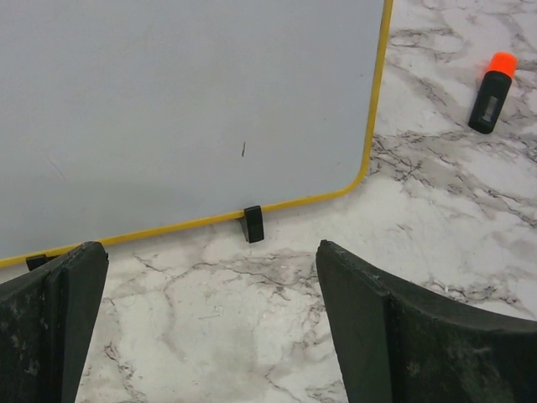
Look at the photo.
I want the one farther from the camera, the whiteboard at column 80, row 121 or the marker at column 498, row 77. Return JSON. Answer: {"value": "marker"}
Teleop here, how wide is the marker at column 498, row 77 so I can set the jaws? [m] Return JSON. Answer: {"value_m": 0.026}
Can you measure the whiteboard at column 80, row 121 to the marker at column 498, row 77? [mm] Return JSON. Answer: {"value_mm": 420}
